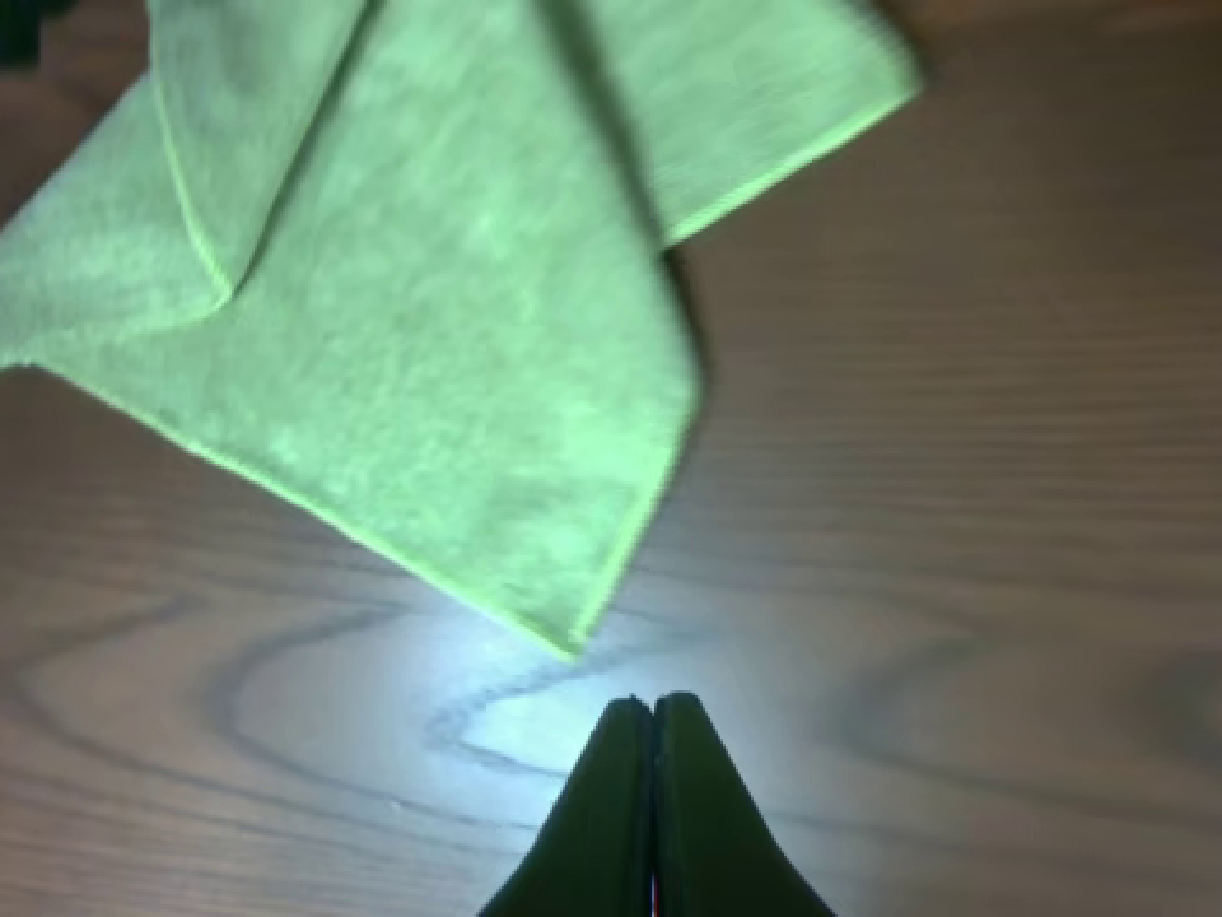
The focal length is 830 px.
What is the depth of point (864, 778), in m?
0.272
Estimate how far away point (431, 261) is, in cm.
27.3
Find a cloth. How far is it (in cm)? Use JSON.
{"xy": [329, 258], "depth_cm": 28.3}
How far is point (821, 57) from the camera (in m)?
0.241
